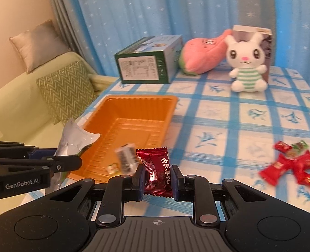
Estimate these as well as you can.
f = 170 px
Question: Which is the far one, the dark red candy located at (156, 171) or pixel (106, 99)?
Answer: pixel (106, 99)

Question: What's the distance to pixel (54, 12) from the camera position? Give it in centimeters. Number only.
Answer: 113.9

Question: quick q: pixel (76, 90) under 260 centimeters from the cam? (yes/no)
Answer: Yes

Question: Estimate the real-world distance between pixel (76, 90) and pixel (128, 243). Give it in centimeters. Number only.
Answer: 130.3

